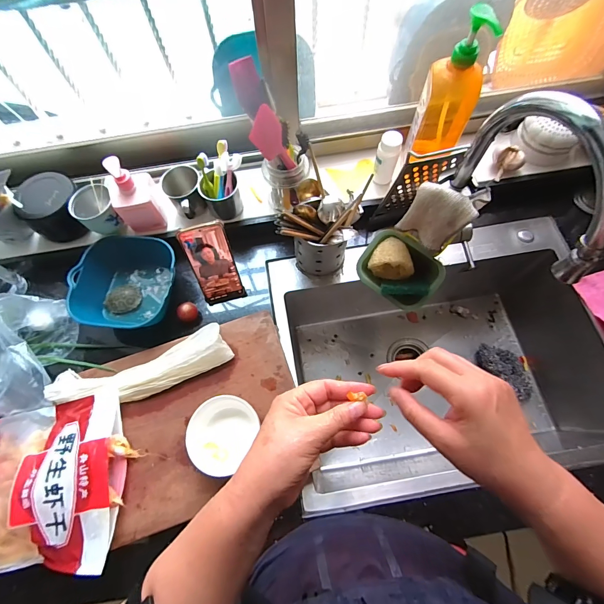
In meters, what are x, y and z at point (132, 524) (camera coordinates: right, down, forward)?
(-0.249, 0.327, 0.493)

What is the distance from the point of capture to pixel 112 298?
62.5cm

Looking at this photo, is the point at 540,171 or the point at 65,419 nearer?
the point at 65,419

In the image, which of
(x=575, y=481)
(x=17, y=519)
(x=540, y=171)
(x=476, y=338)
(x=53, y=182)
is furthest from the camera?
(x=476, y=338)

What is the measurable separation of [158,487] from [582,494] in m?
0.515

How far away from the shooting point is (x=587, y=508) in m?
0.257

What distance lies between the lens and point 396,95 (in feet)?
2.213

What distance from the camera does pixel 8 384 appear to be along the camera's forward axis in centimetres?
53.1

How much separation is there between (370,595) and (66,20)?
925 millimetres

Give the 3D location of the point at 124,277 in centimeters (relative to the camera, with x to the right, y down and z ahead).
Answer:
(-36.3, -5.1, 67.0)

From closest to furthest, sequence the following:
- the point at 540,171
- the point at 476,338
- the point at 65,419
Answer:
1. the point at 65,419
2. the point at 540,171
3. the point at 476,338

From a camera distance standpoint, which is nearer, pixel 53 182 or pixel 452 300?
pixel 53 182

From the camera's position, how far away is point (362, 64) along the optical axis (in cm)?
74.3

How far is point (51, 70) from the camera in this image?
64.9cm

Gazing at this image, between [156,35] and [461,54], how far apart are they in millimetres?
556

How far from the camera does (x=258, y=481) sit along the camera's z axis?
0.259 meters

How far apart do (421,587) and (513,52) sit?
1.024 metres

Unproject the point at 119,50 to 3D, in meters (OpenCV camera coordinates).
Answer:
(-0.361, -0.497, 0.637)

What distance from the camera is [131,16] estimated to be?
59.1 centimetres

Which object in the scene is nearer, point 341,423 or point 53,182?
point 341,423

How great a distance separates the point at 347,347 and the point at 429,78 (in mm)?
566

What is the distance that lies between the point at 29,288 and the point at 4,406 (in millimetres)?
276

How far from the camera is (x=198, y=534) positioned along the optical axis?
0.837ft
